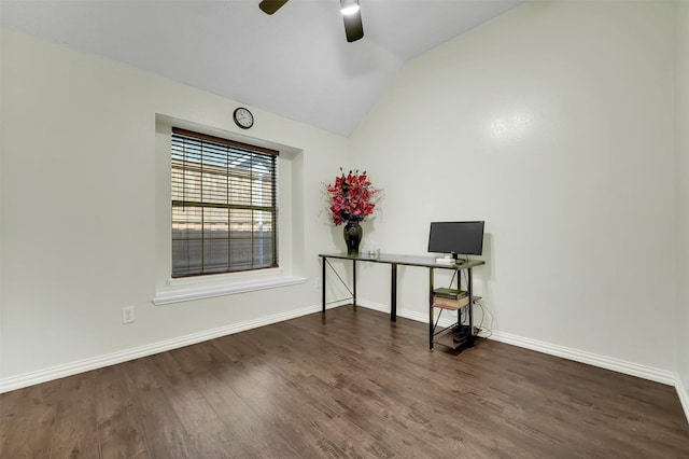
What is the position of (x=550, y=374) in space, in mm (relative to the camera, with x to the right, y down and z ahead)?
(1475, 1036, 2076)

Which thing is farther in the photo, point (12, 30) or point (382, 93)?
point (382, 93)

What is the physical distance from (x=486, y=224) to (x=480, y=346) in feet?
3.68

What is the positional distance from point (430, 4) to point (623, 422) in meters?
3.34

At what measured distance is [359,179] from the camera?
3.60 metres

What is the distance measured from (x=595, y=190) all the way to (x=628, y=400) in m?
1.43

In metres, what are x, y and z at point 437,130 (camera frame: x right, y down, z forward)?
(1.02, -1.08, 3.18)

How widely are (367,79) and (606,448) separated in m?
3.68

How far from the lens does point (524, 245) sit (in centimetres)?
257

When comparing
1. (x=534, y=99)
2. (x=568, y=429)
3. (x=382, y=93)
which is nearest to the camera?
(x=568, y=429)

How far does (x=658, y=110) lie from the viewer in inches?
78.4

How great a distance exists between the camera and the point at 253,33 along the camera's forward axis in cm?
257

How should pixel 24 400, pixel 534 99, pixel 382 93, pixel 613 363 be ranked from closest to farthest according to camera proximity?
1. pixel 24 400
2. pixel 613 363
3. pixel 534 99
4. pixel 382 93

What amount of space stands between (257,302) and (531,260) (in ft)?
8.90

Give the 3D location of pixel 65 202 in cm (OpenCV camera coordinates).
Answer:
(-203, -20, 211)

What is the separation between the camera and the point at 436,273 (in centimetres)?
318

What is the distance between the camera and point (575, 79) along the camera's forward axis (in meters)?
2.32

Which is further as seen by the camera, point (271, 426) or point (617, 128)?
point (617, 128)

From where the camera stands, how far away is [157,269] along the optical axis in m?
2.80

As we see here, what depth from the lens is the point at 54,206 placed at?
2.07 meters

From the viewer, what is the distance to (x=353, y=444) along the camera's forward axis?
1.40m

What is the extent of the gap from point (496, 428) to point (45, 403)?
262cm
